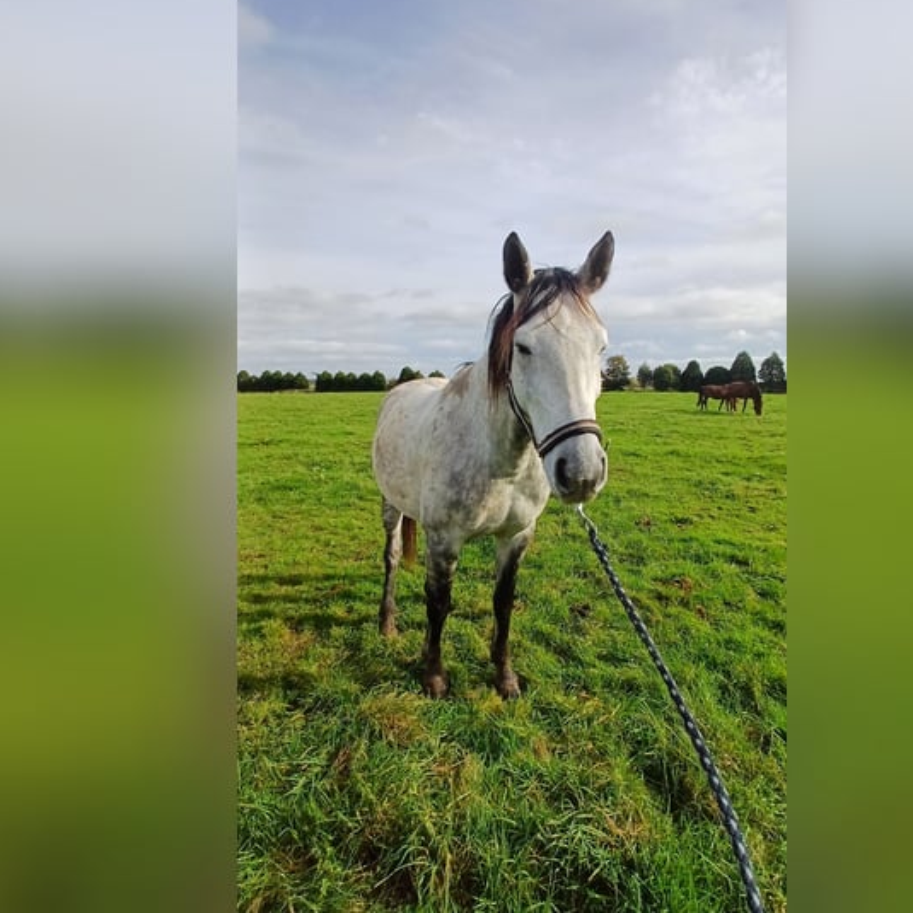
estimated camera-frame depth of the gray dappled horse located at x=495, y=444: 228 centimeters
